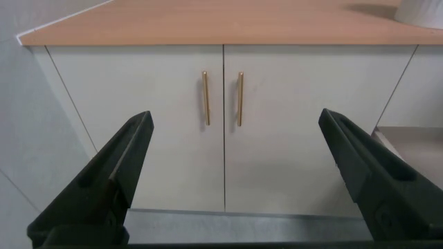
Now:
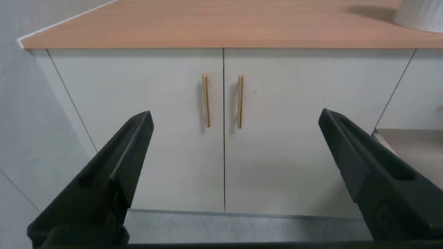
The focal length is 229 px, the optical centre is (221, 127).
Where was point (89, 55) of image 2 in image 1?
[88, 52]
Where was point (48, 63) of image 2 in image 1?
[47, 60]
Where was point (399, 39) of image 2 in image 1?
[400, 36]
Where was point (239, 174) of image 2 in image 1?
[239, 173]
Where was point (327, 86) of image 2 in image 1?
[328, 84]
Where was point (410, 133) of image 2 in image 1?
[412, 131]
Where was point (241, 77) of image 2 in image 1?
[241, 74]
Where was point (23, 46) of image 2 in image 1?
[22, 43]
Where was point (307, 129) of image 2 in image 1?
[308, 127]
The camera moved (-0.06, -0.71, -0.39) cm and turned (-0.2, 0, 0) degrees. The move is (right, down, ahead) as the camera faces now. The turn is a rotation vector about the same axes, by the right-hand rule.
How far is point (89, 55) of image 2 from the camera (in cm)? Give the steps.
In image 1: (88, 52)
Lens distortion: small
Corrected for the turn = (88, 52) rotated by (0.2, 0, 0) degrees = (88, 51)
Parallax in y = 51 − 55 = -4 px, too small to triangulate
Depth ≈ 48.2 cm
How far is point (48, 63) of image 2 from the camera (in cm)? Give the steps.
In image 1: (47, 60)
Lens distortion: small
Corrected for the turn = (47, 60) rotated by (0.2, 0, 0) degrees = (47, 59)
Parallax in y = 59 − 63 = -4 px, too small to triangulate
Depth ≈ 50.1 cm
